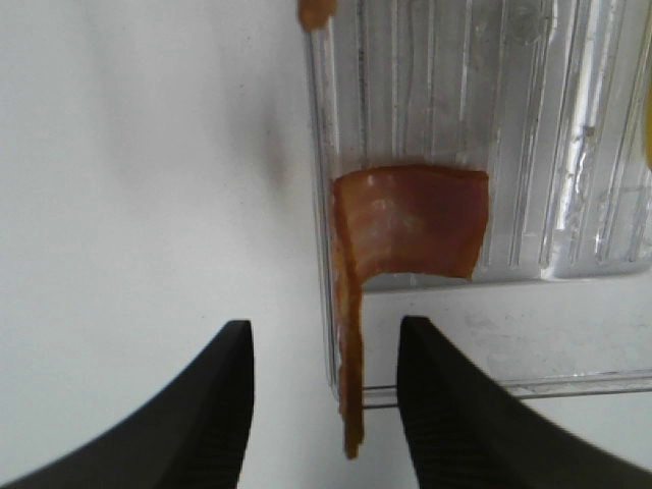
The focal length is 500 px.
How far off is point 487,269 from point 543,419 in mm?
119

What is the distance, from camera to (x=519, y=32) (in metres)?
0.155

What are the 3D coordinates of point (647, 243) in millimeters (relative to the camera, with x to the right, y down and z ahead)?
(120, 8, 189)

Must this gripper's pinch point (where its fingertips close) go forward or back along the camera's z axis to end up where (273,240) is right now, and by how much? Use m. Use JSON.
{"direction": "forward", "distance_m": 0.065}

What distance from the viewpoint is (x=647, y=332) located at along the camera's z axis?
17.1cm

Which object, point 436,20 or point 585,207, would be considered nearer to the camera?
point 436,20

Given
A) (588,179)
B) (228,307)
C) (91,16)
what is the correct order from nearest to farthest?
(91,16) < (588,179) < (228,307)

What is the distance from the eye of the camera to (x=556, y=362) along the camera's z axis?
0.162 m

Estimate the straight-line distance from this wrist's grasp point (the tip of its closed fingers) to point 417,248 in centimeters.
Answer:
7.4

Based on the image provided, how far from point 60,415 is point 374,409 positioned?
0.447ft

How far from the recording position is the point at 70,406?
21.8 cm

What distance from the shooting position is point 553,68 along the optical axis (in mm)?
160

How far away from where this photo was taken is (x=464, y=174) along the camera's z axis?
17.1 centimetres

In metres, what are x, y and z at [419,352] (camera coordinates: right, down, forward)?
(0.019, 0.026, 0.100)

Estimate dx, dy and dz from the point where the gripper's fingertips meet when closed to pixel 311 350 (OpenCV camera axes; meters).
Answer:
(-0.005, 0.022, 0.088)

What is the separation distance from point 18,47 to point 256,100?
72mm

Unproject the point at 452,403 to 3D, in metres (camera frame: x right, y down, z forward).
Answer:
(0.021, 0.029, 0.081)

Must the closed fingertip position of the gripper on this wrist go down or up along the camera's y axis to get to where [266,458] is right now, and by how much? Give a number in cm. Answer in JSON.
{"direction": "down", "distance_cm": 7.8}

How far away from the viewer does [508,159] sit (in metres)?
0.173

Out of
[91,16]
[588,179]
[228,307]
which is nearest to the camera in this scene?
[91,16]

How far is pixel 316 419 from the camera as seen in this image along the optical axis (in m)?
0.226

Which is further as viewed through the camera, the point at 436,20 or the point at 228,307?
the point at 228,307

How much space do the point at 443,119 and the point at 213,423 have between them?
0.399ft

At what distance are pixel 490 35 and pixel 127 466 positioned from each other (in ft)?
0.483

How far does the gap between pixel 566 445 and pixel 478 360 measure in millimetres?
98

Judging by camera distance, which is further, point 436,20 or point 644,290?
point 644,290

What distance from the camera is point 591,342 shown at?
0.167 meters
